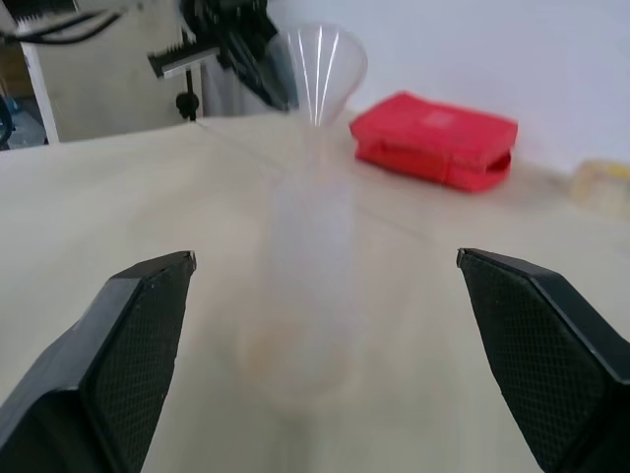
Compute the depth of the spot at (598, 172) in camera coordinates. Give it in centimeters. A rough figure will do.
About 53 centimeters
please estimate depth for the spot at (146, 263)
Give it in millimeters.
About 87 millimeters
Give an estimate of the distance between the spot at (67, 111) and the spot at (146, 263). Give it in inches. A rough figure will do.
About 40 inches
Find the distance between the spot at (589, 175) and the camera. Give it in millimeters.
About 543 millimeters
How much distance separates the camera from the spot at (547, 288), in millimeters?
About 70 millimeters
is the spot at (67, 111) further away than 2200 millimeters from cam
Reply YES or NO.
NO
